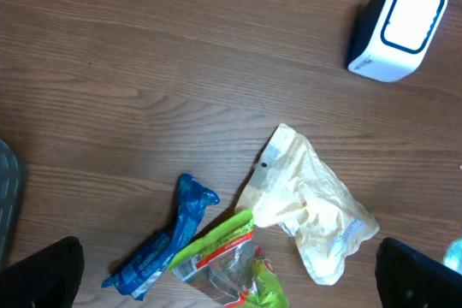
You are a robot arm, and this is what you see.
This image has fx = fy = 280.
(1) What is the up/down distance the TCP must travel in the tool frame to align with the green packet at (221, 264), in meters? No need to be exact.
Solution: Down: 0.20 metres.
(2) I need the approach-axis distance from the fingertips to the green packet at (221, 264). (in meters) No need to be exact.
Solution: 0.18 metres.
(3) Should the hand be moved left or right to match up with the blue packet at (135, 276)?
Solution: Left.
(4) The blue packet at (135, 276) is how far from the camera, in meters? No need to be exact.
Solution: 0.34 metres.
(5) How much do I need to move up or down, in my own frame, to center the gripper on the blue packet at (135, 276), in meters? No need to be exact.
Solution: Down: 0.21 metres.
